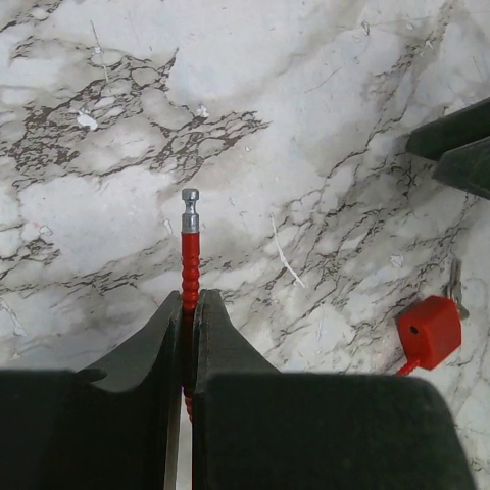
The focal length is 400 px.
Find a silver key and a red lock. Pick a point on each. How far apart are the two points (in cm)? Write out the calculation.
Silver key: pixel (454, 288), depth ~ 26.5 cm
Red lock: pixel (429, 329), depth ~ 22.2 cm
Gap in the image plane ~ 4.5 cm
Depth gap = 26.5 - 22.2 = 4.3 cm
Total distance = sqrt(gap in the image plane**2 + depth gap**2) = sqrt(4.5**2 + 4.3**2) = 6.2 cm
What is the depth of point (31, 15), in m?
0.163
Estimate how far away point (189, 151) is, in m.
0.189
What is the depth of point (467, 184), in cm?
16.1
